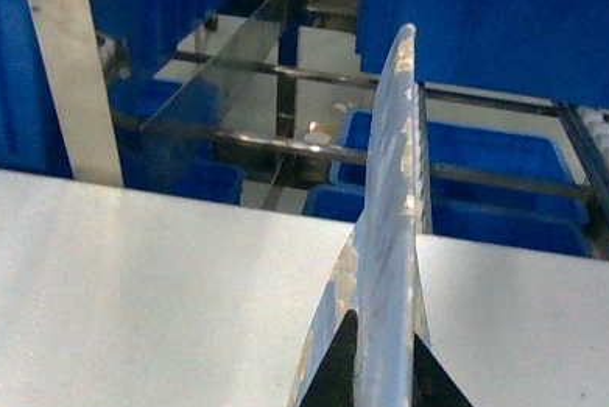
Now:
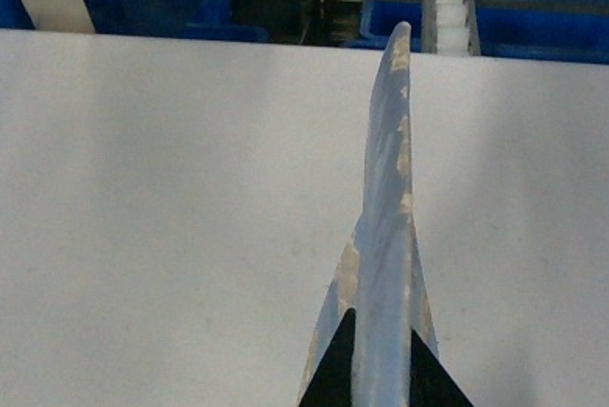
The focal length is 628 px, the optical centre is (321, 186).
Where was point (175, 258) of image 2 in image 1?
[182, 382]
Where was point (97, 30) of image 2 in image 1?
[125, 184]
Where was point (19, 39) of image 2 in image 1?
[61, 187]
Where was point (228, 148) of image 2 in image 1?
[228, 294]
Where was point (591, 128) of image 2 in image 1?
[510, 299]
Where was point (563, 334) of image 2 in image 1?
out of view
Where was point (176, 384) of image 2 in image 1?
out of view
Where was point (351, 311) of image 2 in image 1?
on the gripper
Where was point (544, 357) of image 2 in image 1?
out of view
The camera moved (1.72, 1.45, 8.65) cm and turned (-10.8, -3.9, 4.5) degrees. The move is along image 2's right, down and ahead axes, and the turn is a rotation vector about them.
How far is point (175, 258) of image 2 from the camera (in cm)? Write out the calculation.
Match in image 1: (182, 382)
Lens distortion: small
Without the rotation = (182, 382) rotated by (10.8, 3.9, -4.5) degrees = (241, 264)
Shift in x = 241 - 175 = 66 px
Pixels from centre = 241 - 321 = -80 px
Depth = (focal length × move right - pixels from centre × move ahead) / shift = (628 × 1.72 - (-80) × 8.65) / 66 = (1080.16 - (-692)) / 66 = 1772.16 / 66 = 26.9 cm
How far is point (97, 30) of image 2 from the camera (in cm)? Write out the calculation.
Match in image 1: (125, 184)
Lens distortion: small
Without the rotation = (125, 184) rotated by (10.8, 3.9, -4.5) degrees = (164, 79)
Shift in x = 164 - 97 = 67 px
Pixels from centre = 164 - 321 = -157 px
Depth = (focal length × move right - pixels from centre × move ahead) / shift = (628 × 1.72 - (-157) × 8.65) / 67 = (1080.16 - (-1358.05)) / 67 = 2438.21 / 67 = 36.4 cm
